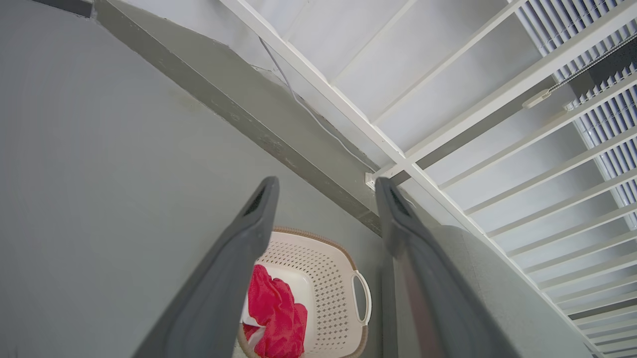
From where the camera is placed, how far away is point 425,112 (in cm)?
99.8

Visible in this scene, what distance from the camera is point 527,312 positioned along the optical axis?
0.559 meters

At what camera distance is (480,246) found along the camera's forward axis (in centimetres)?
65.5

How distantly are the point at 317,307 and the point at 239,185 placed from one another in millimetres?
364

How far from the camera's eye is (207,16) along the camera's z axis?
2.458 ft

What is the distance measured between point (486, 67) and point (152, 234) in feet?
3.698

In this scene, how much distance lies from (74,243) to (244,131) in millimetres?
490

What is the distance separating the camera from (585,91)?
74.1 centimetres

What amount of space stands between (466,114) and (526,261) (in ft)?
3.038

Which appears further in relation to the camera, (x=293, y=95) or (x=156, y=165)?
(x=293, y=95)

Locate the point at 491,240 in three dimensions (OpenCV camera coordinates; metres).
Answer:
(0.796, 0.322, 1.098)

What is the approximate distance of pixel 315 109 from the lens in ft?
3.529

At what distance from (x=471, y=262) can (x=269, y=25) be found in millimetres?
855

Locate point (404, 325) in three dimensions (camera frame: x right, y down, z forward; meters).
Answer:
(0.214, 0.383, 0.591)

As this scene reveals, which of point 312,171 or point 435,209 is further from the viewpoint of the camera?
point 435,209

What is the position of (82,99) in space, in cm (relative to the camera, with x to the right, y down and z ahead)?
(-50.9, -15.6, 50.5)

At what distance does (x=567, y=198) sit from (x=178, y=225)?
1386 mm

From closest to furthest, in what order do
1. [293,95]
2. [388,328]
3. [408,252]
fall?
[408,252]
[388,328]
[293,95]

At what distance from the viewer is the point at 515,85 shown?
68.8cm

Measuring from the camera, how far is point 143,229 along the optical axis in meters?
0.456

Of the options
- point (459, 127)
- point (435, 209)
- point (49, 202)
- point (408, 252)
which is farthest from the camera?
point (435, 209)

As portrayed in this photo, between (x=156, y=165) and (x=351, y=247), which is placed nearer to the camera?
(x=156, y=165)

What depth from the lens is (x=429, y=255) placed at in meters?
0.067
